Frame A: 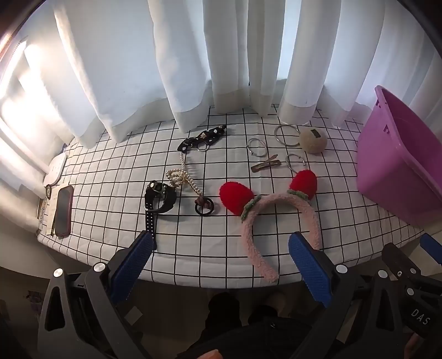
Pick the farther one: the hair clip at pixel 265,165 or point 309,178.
The hair clip at pixel 265,165

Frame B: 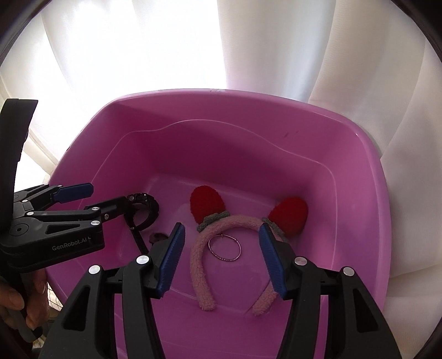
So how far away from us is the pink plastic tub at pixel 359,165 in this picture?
4.7 inches

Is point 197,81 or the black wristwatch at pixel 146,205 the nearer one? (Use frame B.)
Point 197,81

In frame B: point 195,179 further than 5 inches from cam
Yes

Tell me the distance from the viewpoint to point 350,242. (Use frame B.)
4.4 inches

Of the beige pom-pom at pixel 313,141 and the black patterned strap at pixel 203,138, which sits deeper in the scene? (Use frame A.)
The black patterned strap

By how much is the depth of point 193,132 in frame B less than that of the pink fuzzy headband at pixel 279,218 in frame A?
3.5 inches

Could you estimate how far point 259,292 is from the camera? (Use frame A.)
33.3 inches

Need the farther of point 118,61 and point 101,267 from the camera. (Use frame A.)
Point 118,61

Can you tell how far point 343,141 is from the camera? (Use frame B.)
5.3 inches

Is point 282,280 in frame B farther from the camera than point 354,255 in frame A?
No

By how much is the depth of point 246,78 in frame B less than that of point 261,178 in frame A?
6.6 inches

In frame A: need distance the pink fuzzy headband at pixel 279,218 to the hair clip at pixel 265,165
4.6 inches

